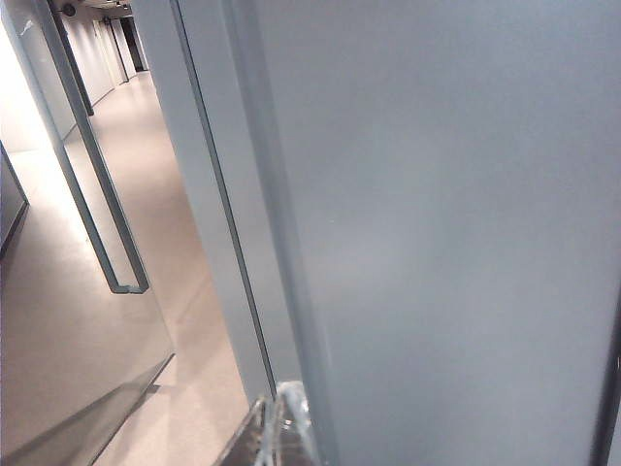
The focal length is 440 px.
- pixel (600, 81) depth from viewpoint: 0.212 metres
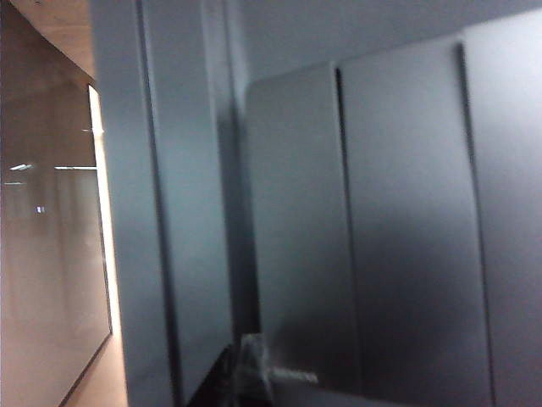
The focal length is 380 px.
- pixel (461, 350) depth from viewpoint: 0.091 metres
